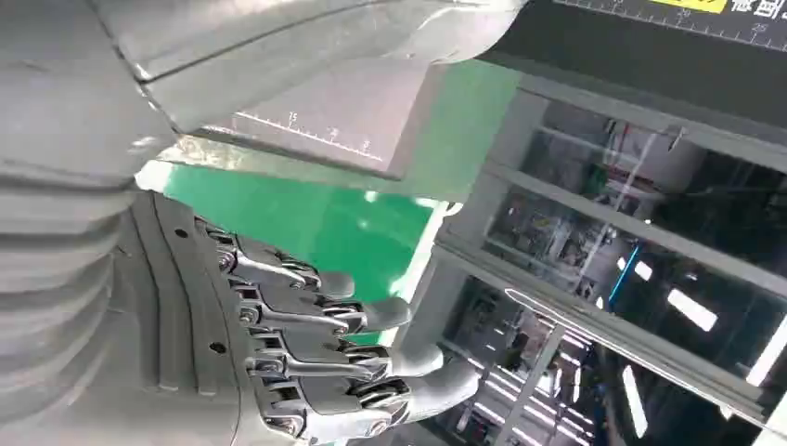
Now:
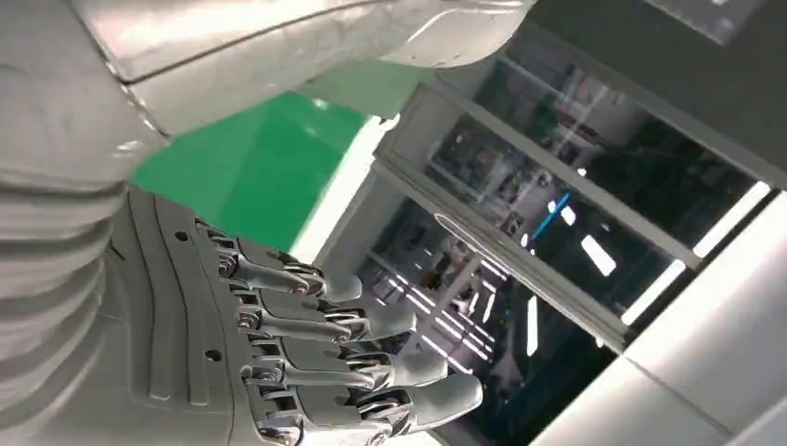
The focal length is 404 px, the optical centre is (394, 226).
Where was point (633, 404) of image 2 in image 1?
out of view
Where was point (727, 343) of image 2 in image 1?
out of view
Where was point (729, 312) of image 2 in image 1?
out of view
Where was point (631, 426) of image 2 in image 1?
out of view
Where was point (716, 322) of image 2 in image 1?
out of view
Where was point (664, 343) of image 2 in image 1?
out of view
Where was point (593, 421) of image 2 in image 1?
out of view
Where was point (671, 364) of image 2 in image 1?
out of view
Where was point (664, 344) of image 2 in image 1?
out of view
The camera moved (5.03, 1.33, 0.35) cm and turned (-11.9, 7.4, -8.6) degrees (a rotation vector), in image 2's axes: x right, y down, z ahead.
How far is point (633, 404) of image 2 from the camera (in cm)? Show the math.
In image 1: out of view, so can't triangulate
Estimated depth ≈ 235.6 cm
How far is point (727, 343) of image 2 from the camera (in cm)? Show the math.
In image 1: out of view, so can't triangulate
Estimated depth ≈ 220.0 cm
